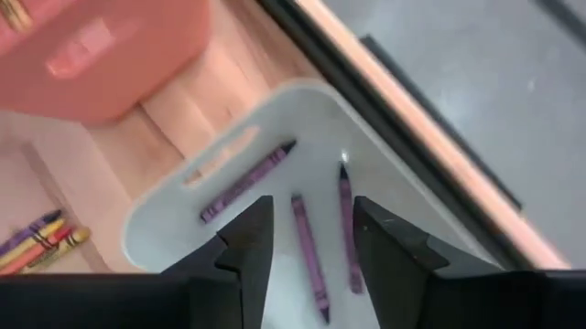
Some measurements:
**How far ahead of the fingertips, along the gripper's axis, is the yellow crayon at <78, 237>?**
about 99 millimeters

**The orange bin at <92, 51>: nearer than 200 millimeters to the end effector's fingertips?**
yes

**How much up-down offset separates the yellow crayon at <78, 237> from the TCP's approach line in the tool frame?**
80 millimeters down

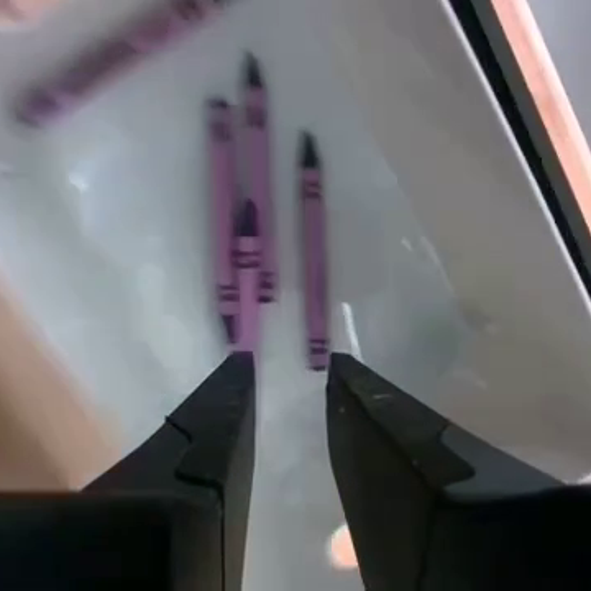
**How far ahead of the fingertips, along the gripper's axis, is the white bin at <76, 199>?**
about 107 millimeters

**The purple crayon at <312, 206>: nearer than 200 millimeters to the end effector's fingertips?**
yes

**How much up-down offset separates the white bin from the TCP's approach line in the tool frame?**
17 millimeters up

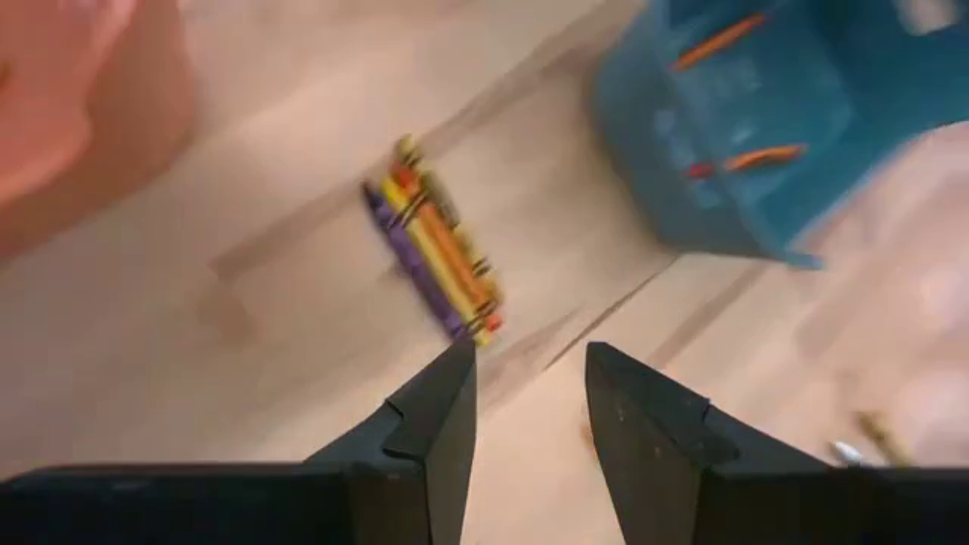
**How far ahead of the fingertips, along the gripper's axis, is the yellow crayon at <409, 153>?**
about 139 millimeters

**The purple crayon at <409, 256>: nearer than 70 millimeters to the end effector's fingertips?**
no

**How much up-down offset separates the yellow crayon at <409, 153> from the TCP's approach line in the tool frame?**
31 millimeters up

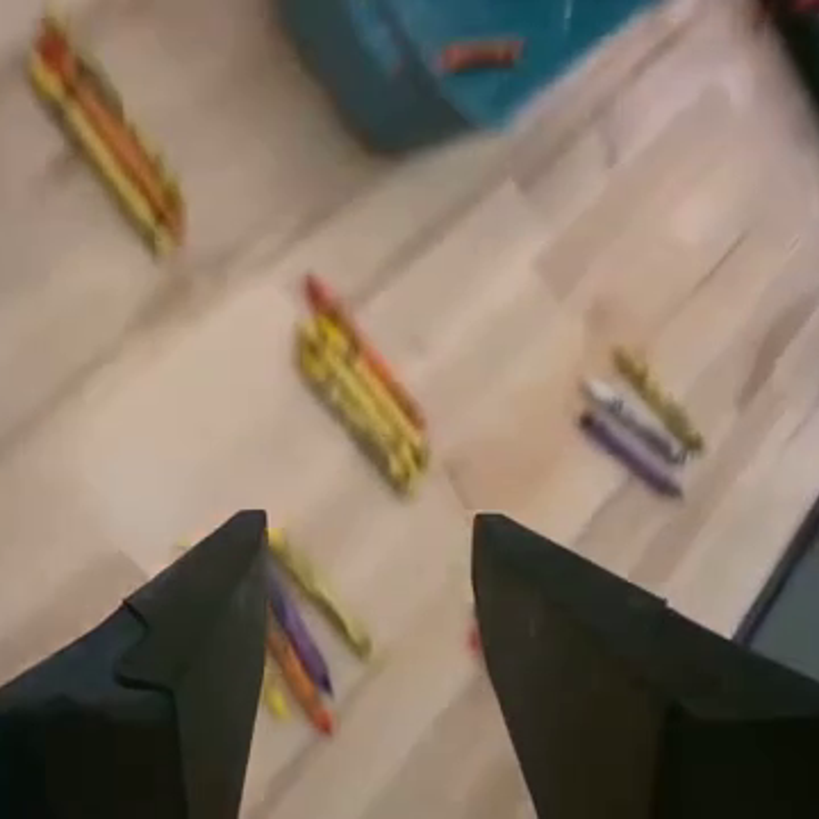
**How far ahead of the fingertips, along the gripper's axis, is the purple crayon at <601, 431>?**
about 299 millimeters

